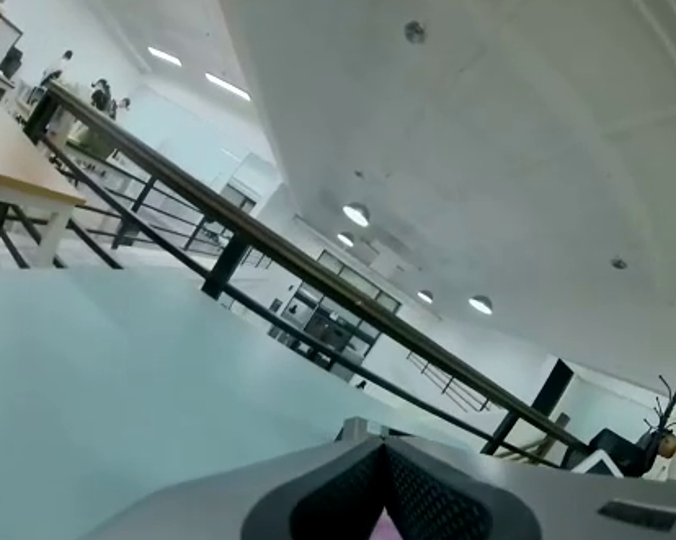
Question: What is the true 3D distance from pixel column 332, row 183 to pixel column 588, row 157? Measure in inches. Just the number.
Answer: 175.9

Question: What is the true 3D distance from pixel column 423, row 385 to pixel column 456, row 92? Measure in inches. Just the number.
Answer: 248.6

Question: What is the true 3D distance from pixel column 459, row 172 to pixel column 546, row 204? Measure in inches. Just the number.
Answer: 50.8

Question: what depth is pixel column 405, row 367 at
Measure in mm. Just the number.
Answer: 6584

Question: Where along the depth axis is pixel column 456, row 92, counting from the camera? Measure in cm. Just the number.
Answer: 230.0

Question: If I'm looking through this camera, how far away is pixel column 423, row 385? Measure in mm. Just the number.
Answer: 5807

